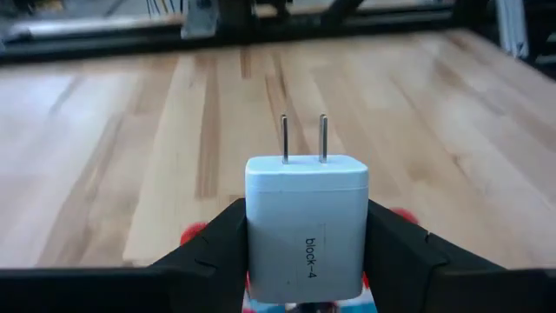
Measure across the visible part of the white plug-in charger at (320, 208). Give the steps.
True span ≈ 3.5 cm
Edges: (245, 210), (366, 207)
Span in the image = √((366 − 245)² + (210 − 207)²) = 121 px
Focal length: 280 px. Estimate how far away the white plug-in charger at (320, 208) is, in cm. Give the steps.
Distance from the camera = focal length × true span ÷ span in the image = 280 × 3.5 ÷ 121 = 8.1 cm
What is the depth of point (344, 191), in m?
0.080
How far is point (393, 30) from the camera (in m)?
0.426
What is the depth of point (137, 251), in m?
0.186
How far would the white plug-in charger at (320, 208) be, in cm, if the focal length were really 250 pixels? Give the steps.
Distance from the camera = focal length × true span ÷ span in the image = 250 × 3.5 ÷ 121 = 7.2 cm
